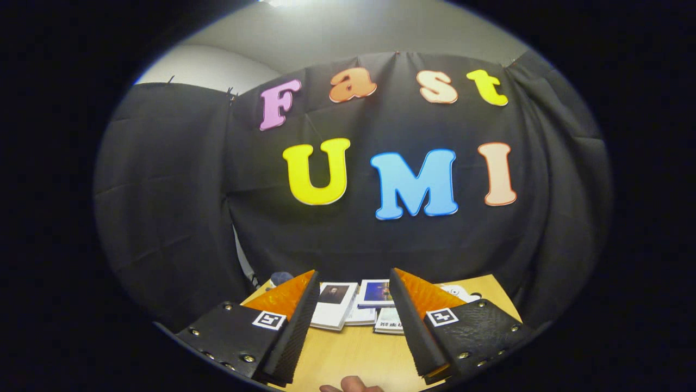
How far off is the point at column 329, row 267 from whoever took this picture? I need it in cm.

88.4

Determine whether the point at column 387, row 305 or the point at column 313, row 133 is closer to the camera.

point at column 387, row 305

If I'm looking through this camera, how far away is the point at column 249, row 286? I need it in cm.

109.0

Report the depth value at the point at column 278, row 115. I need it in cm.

85.3

